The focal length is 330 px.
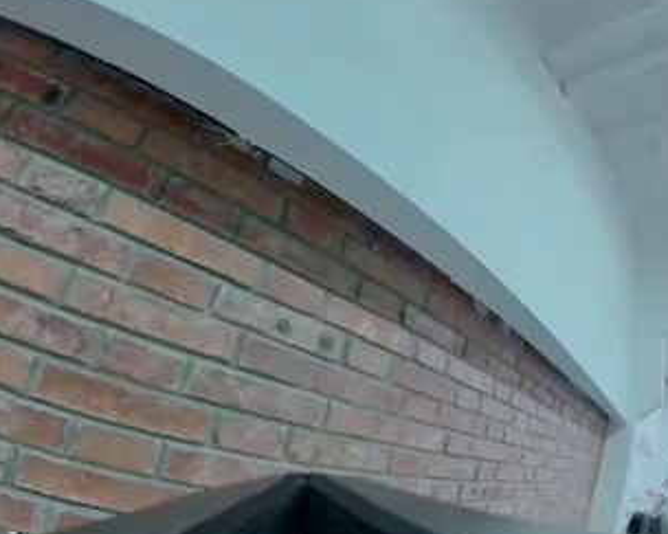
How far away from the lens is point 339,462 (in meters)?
0.500

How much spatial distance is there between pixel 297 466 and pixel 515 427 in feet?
2.533

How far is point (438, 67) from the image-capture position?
64.0 centimetres

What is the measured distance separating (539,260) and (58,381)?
99.0 centimetres

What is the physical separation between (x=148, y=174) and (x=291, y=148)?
0.199 m

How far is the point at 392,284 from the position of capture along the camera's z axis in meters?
0.641

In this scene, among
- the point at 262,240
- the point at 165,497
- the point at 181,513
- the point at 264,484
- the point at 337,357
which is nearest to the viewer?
the point at 181,513

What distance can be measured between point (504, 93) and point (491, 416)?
2.910 ft

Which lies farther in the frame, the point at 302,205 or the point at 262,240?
the point at 302,205

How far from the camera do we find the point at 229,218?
1.540 ft

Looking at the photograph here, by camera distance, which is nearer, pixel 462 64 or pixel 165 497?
pixel 165 497

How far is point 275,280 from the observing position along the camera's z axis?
495mm

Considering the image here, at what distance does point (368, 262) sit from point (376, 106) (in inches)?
10.45

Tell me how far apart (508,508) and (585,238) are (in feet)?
3.367

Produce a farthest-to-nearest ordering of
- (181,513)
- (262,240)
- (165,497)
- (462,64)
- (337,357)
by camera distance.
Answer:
(462,64), (337,357), (262,240), (165,497), (181,513)

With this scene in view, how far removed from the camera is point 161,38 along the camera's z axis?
318 mm

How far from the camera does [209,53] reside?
341 mm

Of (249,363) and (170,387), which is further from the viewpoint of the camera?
(249,363)

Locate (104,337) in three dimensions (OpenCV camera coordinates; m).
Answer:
(-0.276, 0.078, 0.339)

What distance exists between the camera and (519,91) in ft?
3.130

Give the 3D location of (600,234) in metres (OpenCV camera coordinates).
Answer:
(1.281, -0.196, 1.397)

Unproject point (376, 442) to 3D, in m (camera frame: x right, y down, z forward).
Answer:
(0.084, 0.321, 0.556)

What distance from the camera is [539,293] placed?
761 mm
